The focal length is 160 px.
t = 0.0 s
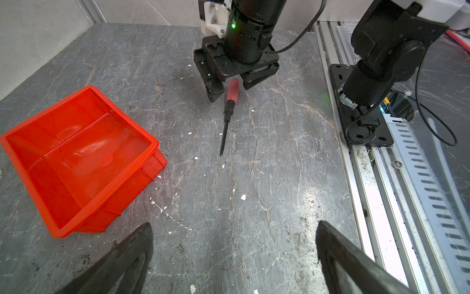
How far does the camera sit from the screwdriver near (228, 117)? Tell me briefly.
Roughly 297 millimetres from the viewpoint.
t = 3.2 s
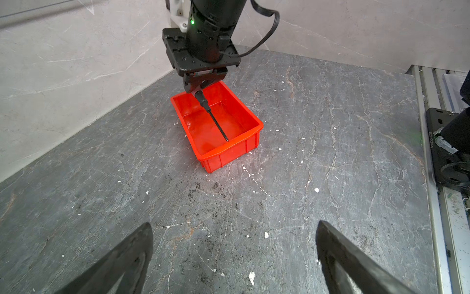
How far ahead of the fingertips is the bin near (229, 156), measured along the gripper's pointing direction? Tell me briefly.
Approx. 211 millimetres.
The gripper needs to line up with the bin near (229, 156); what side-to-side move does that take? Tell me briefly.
Maybe 7 millimetres to the left.
